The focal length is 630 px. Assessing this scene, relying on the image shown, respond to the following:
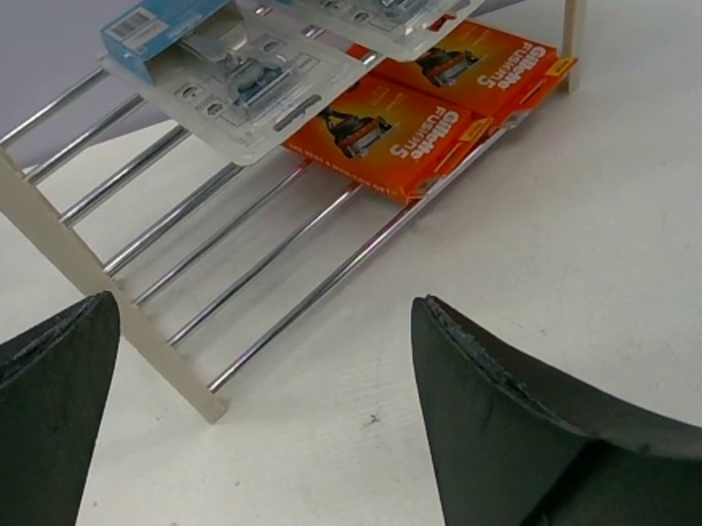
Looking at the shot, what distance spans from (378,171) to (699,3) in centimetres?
38.3

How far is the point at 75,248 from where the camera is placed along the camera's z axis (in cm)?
30.3

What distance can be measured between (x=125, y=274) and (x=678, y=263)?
1.513 ft

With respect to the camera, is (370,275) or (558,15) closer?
(370,275)

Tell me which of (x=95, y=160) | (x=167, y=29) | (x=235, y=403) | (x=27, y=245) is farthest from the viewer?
(x=95, y=160)

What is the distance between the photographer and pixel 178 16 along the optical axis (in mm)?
420

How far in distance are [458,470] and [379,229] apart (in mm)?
442

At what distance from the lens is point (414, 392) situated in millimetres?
465

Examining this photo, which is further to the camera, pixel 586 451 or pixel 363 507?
pixel 363 507

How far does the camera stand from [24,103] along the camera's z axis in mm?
647

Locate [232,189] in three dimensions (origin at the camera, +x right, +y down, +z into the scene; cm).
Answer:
(-11.8, -7.3, 61.3)

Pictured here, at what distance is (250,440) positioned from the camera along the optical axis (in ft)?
1.53

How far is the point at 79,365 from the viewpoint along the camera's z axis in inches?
4.56

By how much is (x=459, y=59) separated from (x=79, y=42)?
0.38m

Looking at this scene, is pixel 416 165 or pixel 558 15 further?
pixel 558 15

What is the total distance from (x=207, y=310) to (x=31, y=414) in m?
0.45

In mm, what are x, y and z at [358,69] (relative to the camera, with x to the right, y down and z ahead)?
(4, -118, 381)

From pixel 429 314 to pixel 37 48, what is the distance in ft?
2.04

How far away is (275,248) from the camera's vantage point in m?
0.56

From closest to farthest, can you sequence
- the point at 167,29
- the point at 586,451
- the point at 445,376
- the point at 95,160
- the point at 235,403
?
the point at 586,451, the point at 445,376, the point at 167,29, the point at 235,403, the point at 95,160

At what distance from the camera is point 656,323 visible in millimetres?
461

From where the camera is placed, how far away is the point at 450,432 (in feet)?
0.40

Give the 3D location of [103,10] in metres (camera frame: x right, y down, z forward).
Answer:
(-0.247, -0.252, 0.592)
